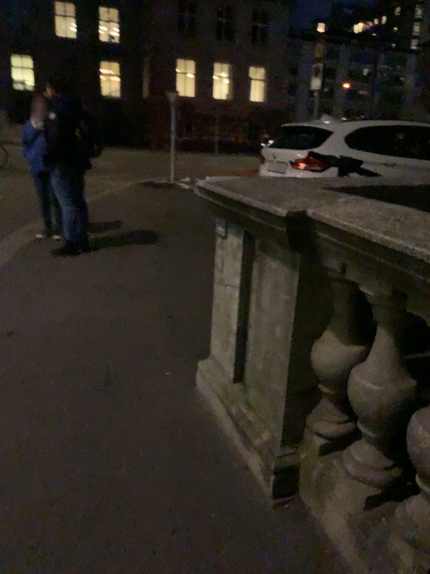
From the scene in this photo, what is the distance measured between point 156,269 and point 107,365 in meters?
1.88

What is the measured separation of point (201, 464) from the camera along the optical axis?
1.90 meters

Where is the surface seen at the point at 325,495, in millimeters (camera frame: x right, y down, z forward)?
(361, 700, 1567)

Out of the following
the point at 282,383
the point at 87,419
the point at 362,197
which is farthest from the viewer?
the point at 87,419

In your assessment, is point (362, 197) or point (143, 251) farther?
point (143, 251)

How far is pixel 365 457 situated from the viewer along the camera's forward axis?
1479 mm

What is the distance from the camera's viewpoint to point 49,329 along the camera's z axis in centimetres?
305

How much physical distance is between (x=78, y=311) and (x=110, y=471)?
1694 millimetres

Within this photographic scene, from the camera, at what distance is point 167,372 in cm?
258

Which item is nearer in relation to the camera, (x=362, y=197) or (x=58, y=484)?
(x=362, y=197)

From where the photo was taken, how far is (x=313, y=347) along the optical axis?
160 centimetres

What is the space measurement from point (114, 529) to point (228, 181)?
1280 millimetres

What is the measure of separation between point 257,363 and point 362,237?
2.72 feet

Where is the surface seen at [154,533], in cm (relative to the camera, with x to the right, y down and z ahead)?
(-20, 83, 158)

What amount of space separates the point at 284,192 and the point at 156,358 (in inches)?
58.3

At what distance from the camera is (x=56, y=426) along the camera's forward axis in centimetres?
209

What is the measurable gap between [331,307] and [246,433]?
2.12 feet

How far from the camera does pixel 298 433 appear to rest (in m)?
1.71

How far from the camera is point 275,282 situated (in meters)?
1.64

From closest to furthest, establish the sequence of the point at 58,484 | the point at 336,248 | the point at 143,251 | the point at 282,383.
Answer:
the point at 336,248
the point at 282,383
the point at 58,484
the point at 143,251

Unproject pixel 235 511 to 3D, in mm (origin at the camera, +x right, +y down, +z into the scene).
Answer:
(74, 807, 1682)

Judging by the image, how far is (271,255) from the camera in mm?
1640

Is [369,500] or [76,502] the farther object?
[76,502]
